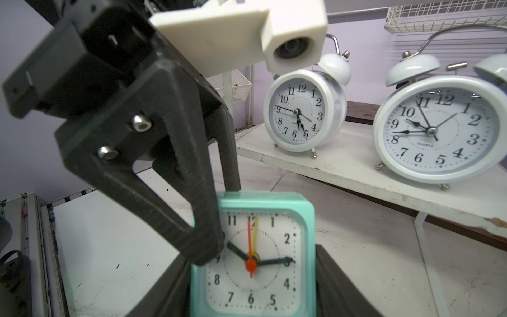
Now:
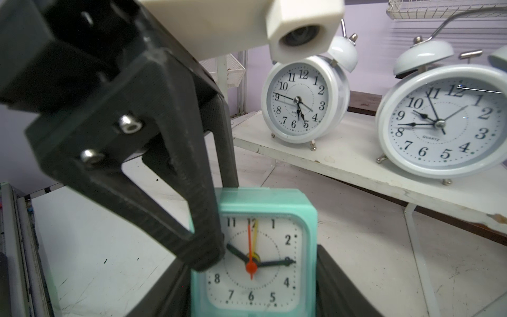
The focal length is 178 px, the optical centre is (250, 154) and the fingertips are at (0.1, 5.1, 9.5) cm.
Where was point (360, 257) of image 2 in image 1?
[367, 268]
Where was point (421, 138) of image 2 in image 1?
[416, 145]
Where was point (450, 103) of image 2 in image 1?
[440, 111]
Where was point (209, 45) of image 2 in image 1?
[214, 63]
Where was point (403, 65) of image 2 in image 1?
[394, 77]
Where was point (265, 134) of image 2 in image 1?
[268, 144]
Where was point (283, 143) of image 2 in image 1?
[285, 152]
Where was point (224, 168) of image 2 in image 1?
[226, 172]
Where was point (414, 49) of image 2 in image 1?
[403, 63]
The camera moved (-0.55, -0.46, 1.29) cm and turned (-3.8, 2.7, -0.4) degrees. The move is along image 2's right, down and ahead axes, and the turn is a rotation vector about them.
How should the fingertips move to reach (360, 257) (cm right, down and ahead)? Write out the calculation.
In image 1: (367, 268)
Lens distortion: small
Corrected for the turn = (367, 268) rotated by (3.8, -2.7, 0.4) degrees = (351, 250)
Parallax in x = 351 - 360 = -9 px, too small to triangulate
Estimated depth ≈ 27.3 cm
Right of the camera ≈ 16.9 cm
Down from the camera ≈ 14.7 cm
Offset = (right, down, depth) - fingertips = (16.9, 14.7, 27.3) - (0.1, 5.1, 9.5) = (16.8, 9.6, 17.8) cm
Would closing now pinch that exact spot? no
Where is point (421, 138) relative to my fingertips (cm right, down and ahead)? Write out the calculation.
In image 1: (416, 145)
Lens distortion: small
Corrected for the turn = (416, 145) rotated by (3.8, -2.7, 0.4) degrees = (402, 135)
Parallax in x = 402 - 421 = -19 px
Pixels from centre = 402 - 250 = 152 px
Depth = (focal length · move right - pixels from centre · move ahead) / parallax = (178 · (-0.55) - 152 · 1.29) / (-19) = (-97.9 - 196.08) / (-19) = -293.98 / (-19) = 15.5 cm
Right of the camera = (x - centre x) · depth / focal length = (421 - 250) · 15.5 / 178 = 14.9 cm
Down from the camera = (y - centre y) · depth / focal length = (138 - 154) · 15.5 / 178 = -1.4 cm
Offset = (right, down, depth) - fingertips = (14.9, -1.4, 15.5) - (0.1, 5.1, 9.5) = (14.8, -6.5, 6.0) cm
Would closing now pinch that exact spot? no
